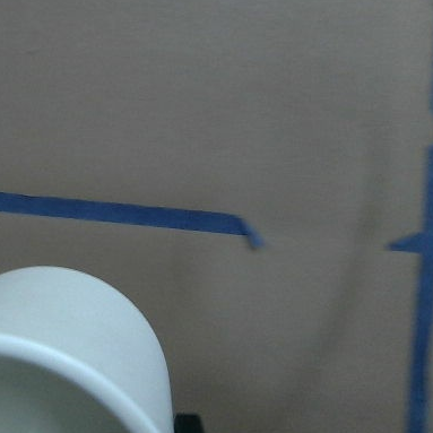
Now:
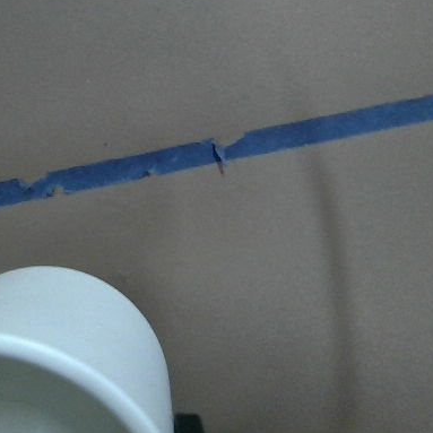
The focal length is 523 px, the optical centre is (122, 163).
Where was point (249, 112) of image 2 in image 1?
out of view
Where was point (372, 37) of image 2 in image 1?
[5, 141]
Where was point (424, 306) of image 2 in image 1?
out of view
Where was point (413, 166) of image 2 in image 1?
[9, 244]
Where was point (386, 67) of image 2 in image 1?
[9, 165]
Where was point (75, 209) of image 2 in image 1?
out of view
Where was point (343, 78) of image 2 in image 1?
out of view
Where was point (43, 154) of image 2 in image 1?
out of view
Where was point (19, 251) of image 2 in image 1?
out of view
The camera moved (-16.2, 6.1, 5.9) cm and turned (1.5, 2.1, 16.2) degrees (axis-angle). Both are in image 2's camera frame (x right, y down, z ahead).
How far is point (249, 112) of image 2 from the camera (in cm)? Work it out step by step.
In image 1: out of view, so can't triangulate
Depth ≈ 20.0 cm
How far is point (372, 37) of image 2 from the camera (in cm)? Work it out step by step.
In image 1: (5, 141)
Lens distortion: small
Corrected for the turn = (5, 141) rotated by (-1.5, -2.1, -16.2) degrees = (-15, 191)
Shift in x = -15 - 372 = -387 px
Pixels from centre = -15 - 122 = -137 px
Depth = (focal length × move right - pixels from centre × move ahead) / shift = (523 × (-16.2) - (-137) × 5.9) / (-387) = (-8472.6 - (-808.3)) / (-387) = -7664.3 / (-387) = 19.8 cm
